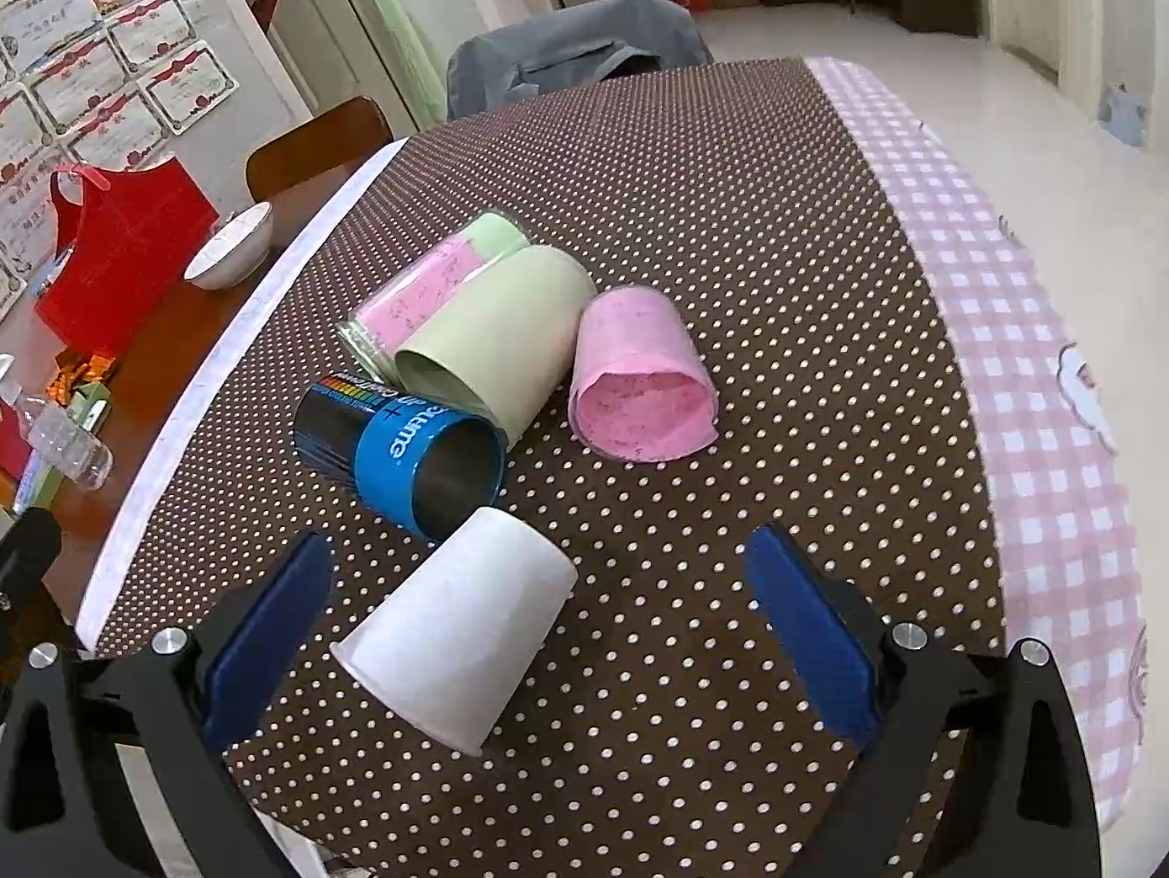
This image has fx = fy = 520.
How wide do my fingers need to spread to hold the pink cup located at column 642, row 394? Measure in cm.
6.0
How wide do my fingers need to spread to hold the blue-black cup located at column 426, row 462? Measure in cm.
6.0
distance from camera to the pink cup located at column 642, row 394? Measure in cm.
26.7
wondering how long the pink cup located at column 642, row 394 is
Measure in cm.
8.7
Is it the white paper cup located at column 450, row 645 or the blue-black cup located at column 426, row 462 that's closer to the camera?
white paper cup
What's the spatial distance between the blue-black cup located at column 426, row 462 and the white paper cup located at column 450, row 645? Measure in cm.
8.9
